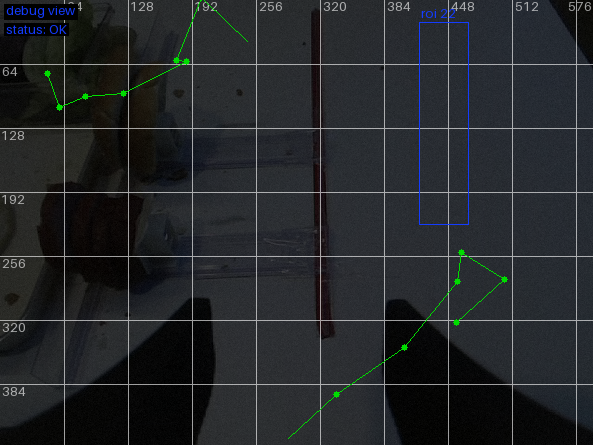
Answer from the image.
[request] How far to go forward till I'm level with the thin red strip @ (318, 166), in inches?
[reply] 11.0 inches
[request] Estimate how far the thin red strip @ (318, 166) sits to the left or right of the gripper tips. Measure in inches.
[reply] 0.7 inches right
